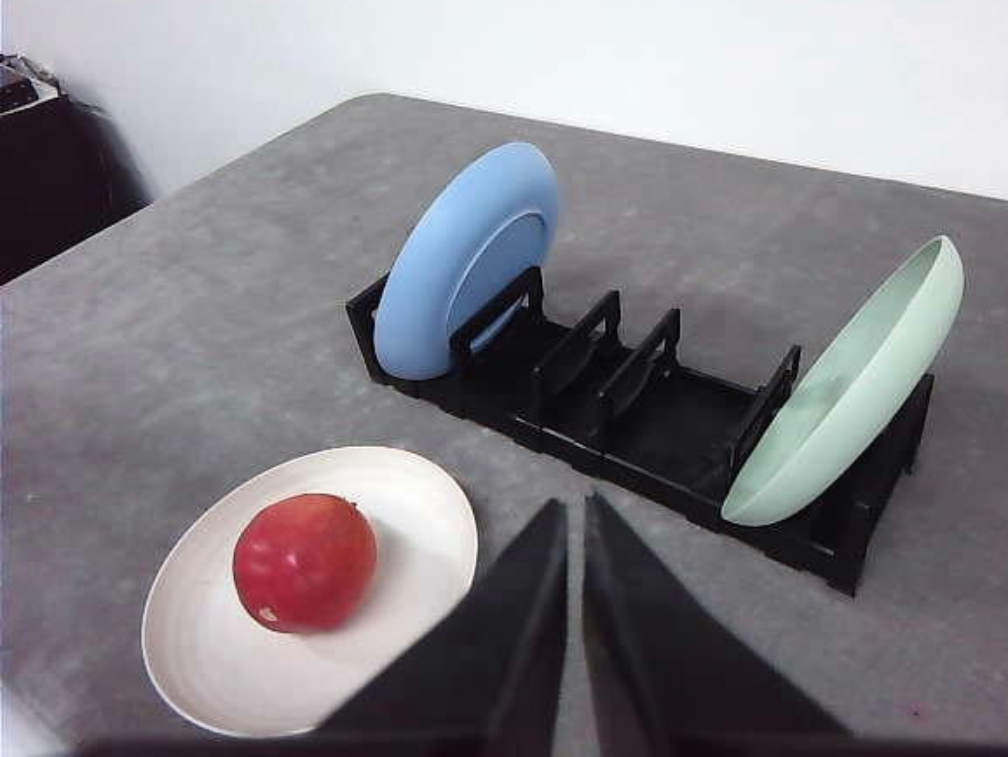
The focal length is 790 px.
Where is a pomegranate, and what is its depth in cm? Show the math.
Pixel: (304, 557)
Edge pixels: (232, 563), (375, 563)
Size in pixels = 375 - 232 = 143 px
Physical size: about 7.8 cm
Distance = focal length * physical size / size in pixels = 790 * 7.8 / 143 = 43.1 cm
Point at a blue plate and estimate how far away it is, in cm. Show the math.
Pixel: (490, 224)
Edge pixels: (377, 358), (549, 163)
Size in pixels = sqrt((549 - 377)^2 + (358 - 163)^2) = 260 px
Physical size: about 18.6 cm
Distance = focal length * physical size / size in pixels = 790 * 18.6 / 260 = 56.5 cm
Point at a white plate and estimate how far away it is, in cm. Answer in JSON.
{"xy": [241, 679], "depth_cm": 45.4}
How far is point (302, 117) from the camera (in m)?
1.261
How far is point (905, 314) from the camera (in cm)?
37.1
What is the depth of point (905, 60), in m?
0.746
